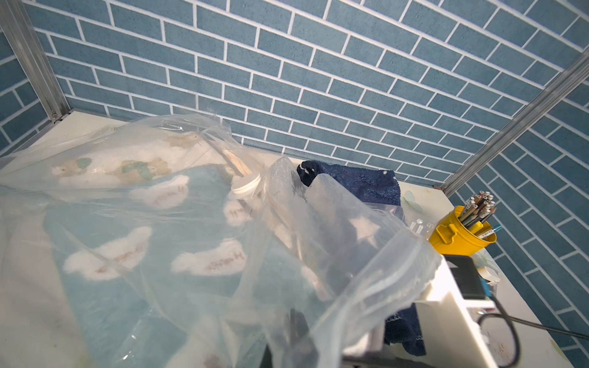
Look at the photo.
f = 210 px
The range from the camera to point [220, 55] is 44 centimetres.
The distance between the camera and point [527, 143] comes out to 58 centimetres.
Point [390, 161] lies at roughly 67 centimetres from the camera.
The distance between the camera and point [511, 188] comes out to 60 centimetres.
The distance from point [413, 184] to point [404, 172] is 5 centimetres.
